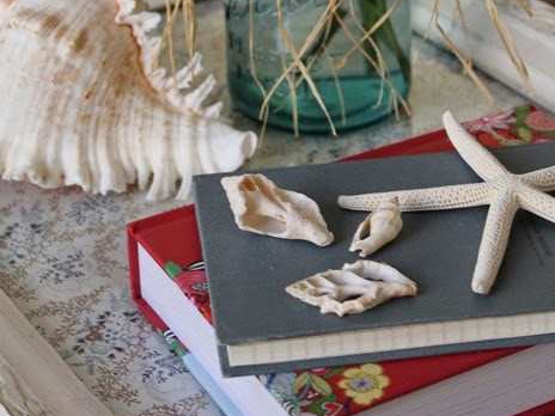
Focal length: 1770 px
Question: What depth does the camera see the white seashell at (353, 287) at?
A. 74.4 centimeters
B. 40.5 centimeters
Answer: A. 74.4 centimeters

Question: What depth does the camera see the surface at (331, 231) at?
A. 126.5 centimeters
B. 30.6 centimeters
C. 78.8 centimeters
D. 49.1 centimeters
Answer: C. 78.8 centimeters

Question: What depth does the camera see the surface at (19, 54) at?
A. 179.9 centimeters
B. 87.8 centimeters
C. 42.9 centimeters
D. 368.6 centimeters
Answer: B. 87.8 centimeters

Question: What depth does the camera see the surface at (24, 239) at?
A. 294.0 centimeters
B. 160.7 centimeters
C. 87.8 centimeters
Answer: C. 87.8 centimeters

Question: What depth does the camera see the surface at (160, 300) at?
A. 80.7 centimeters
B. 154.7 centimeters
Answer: A. 80.7 centimeters

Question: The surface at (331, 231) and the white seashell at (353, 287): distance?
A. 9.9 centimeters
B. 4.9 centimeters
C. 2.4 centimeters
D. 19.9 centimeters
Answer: B. 4.9 centimeters

